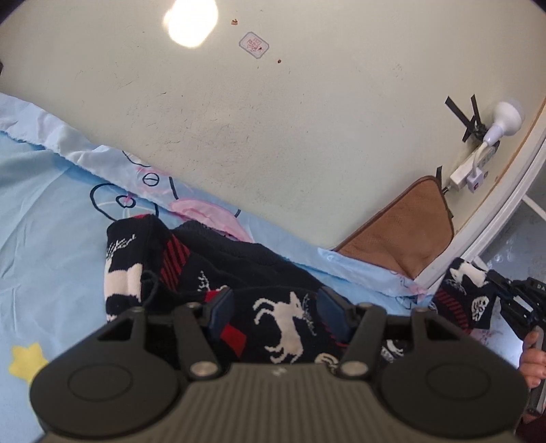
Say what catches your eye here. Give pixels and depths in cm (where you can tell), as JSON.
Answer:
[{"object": "sweater", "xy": [273, 299]}, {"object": "brown cushion", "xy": [406, 232], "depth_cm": 50.9}, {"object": "blue sheet", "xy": [44, 211]}]

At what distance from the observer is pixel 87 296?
124mm

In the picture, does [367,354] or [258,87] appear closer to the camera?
[367,354]

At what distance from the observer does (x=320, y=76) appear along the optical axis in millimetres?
286

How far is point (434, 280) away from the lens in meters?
0.691

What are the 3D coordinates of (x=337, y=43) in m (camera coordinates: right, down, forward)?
(0.078, -0.252, 0.258)

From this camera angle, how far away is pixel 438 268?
679 millimetres

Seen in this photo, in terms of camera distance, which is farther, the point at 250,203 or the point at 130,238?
the point at 250,203

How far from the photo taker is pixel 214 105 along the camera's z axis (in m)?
0.279

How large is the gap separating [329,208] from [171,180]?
0.262 meters

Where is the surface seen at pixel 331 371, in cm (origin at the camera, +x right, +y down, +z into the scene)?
(1.4, 3.7, 6.0)

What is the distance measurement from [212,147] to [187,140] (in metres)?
0.034

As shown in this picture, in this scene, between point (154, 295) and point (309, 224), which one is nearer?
point (154, 295)

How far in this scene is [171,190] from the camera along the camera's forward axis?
0.295 m

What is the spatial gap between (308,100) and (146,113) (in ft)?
0.691

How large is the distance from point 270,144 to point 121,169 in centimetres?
19.7

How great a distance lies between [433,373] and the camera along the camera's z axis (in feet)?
0.166

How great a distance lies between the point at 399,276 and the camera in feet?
1.916
